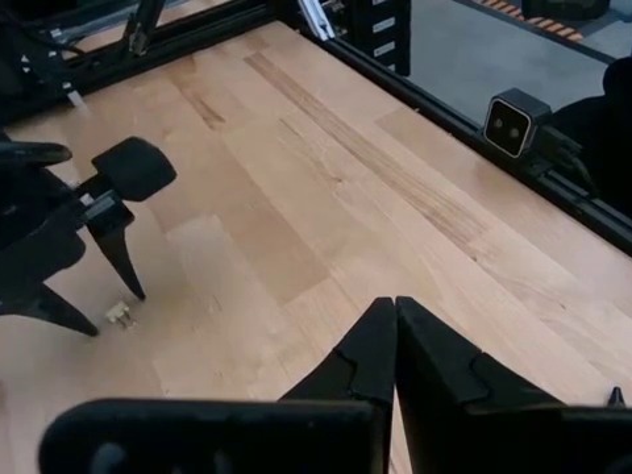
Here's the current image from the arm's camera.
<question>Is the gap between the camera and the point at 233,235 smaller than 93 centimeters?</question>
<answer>Yes.</answer>
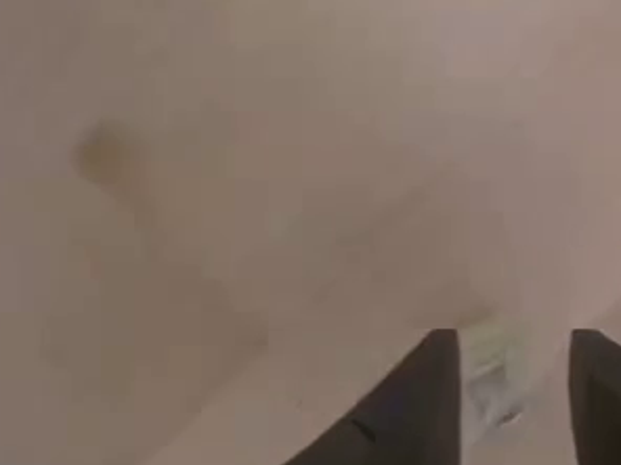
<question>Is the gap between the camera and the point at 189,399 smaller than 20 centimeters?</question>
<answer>Yes.</answer>
